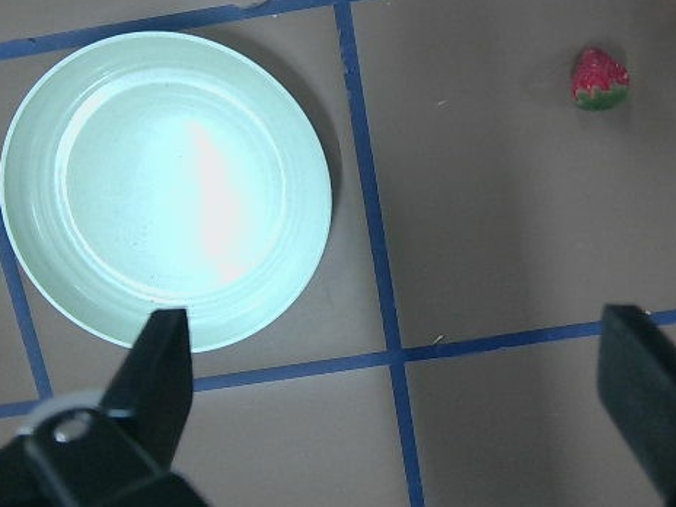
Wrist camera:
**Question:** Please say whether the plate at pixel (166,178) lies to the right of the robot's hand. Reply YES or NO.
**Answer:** NO

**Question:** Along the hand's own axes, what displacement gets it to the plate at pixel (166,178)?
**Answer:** 5.0 in left, 1.2 in down and 10.3 in forward

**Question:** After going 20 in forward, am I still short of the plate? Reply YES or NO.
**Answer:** NO

